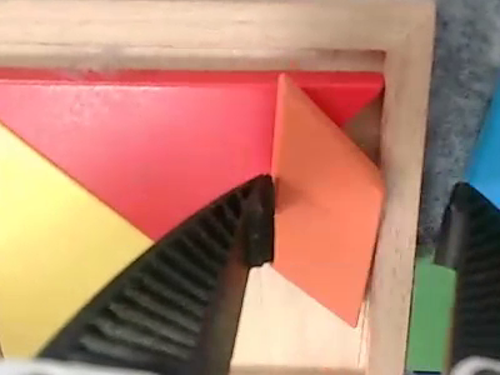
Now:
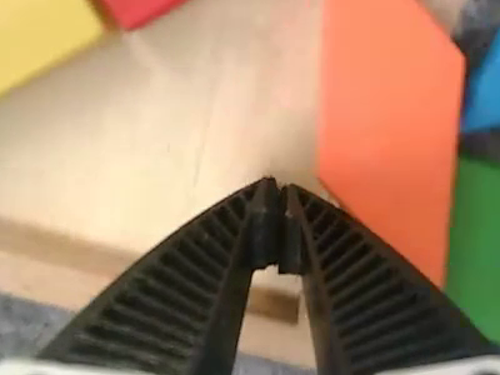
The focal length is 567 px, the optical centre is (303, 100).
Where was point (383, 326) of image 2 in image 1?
on the gripper
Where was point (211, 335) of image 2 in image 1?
on the gripper
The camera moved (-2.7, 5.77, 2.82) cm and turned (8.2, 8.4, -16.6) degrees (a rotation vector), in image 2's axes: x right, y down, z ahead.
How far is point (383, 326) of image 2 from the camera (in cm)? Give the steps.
Same point in image 1: it moves with the camera, so can't triangulate
Depth by eye ≈ 8.5 cm
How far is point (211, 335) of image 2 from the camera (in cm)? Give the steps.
Same point in image 1: it moves with the camera, so can't triangulate
Depth by eye ≈ 8.8 cm
